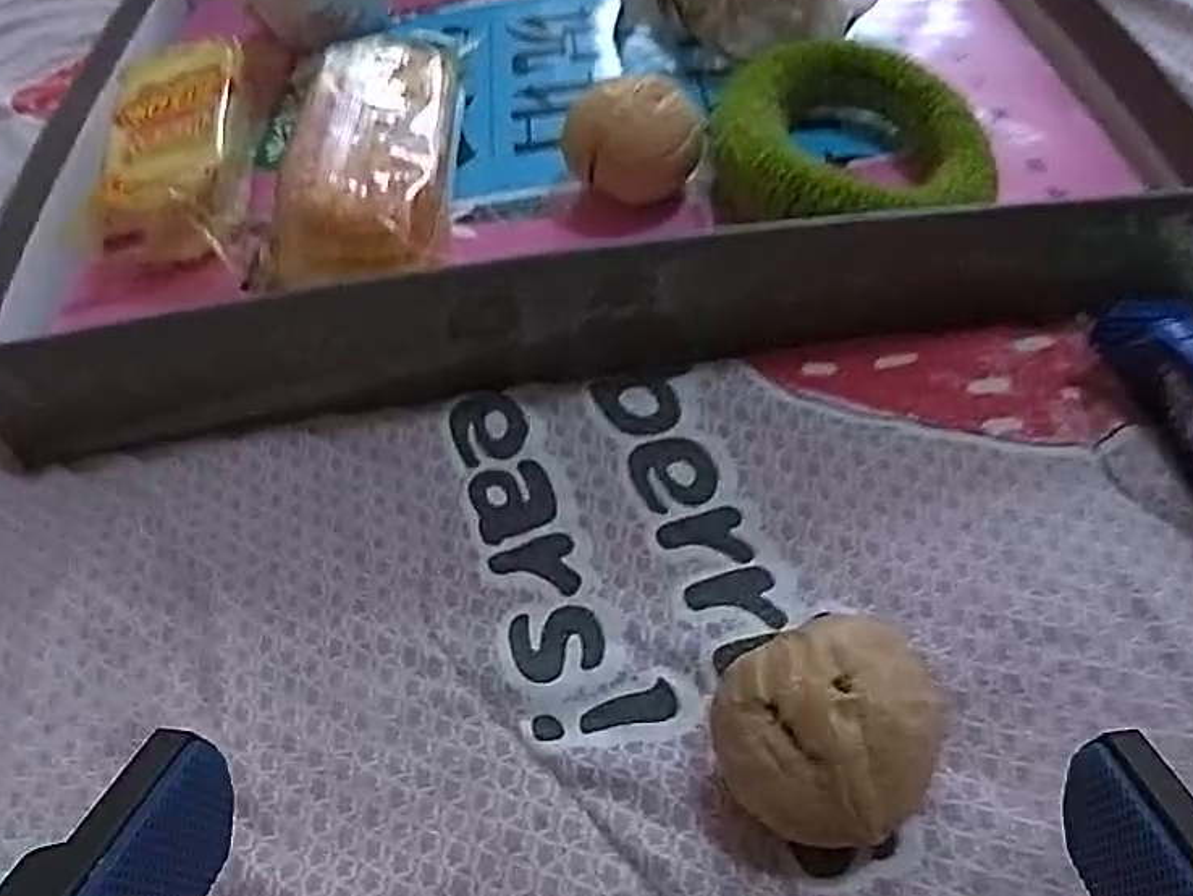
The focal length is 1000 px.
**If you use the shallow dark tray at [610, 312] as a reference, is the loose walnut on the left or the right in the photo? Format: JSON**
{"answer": "right"}

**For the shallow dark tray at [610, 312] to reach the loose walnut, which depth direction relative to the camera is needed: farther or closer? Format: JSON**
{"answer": "closer"}

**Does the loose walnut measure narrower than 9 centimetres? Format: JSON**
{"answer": true}

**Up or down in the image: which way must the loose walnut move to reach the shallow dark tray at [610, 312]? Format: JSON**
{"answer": "up"}

